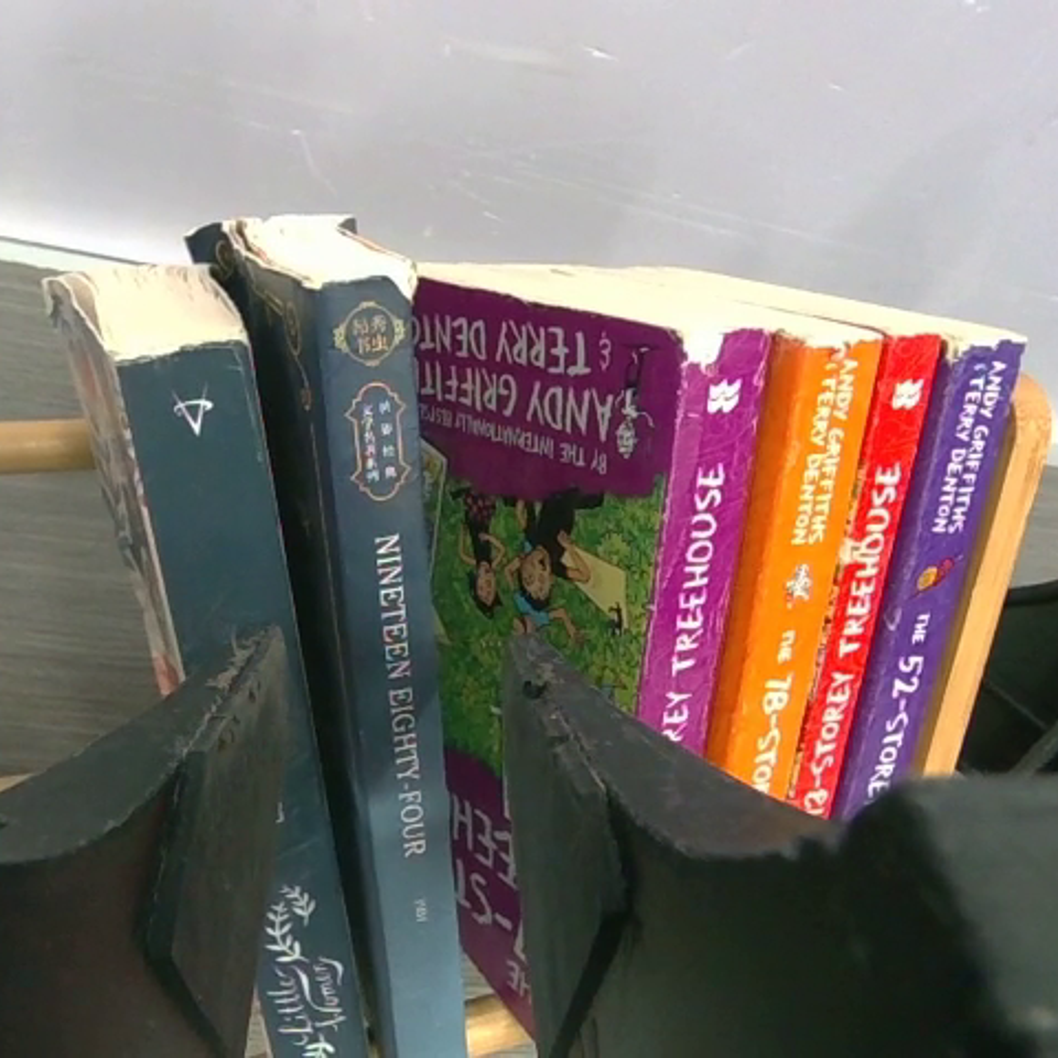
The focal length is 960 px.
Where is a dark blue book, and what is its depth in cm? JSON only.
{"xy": [320, 287], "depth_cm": 14.0}
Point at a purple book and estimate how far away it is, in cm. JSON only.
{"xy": [962, 439], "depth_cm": 20.7}
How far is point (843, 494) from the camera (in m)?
0.200
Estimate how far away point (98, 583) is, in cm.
38.2
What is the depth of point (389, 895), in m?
0.182
